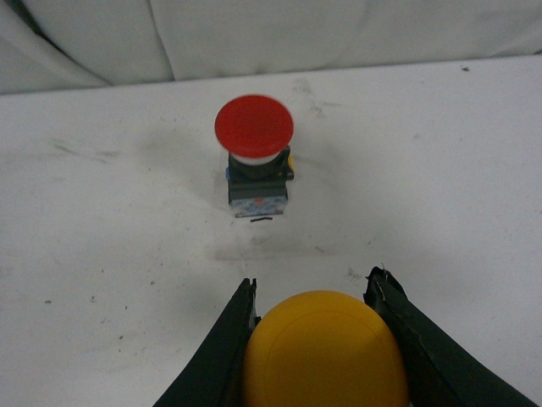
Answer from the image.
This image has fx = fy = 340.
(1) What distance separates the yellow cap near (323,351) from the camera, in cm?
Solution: 7.4 centimeters
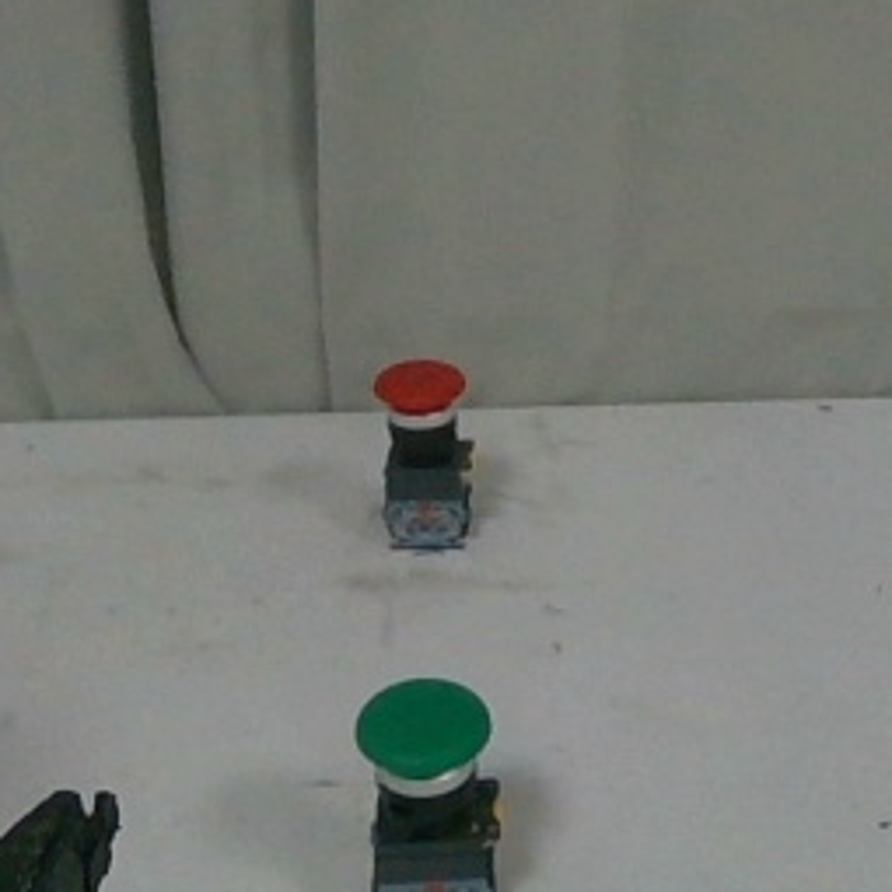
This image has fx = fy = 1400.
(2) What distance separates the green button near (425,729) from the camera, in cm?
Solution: 38.9 centimeters
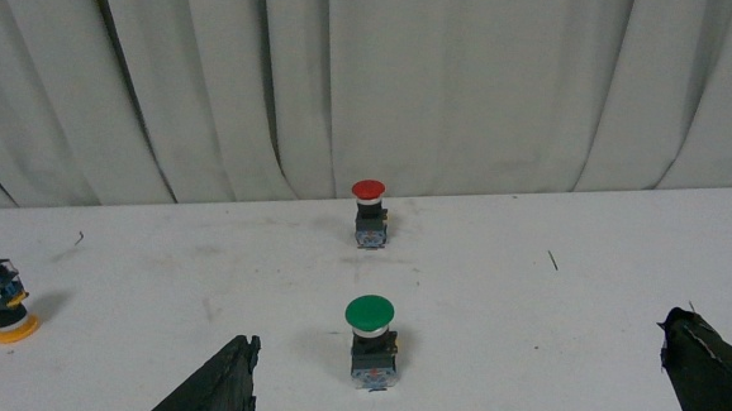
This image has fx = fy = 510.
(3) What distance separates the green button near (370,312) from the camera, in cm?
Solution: 39.0 centimeters
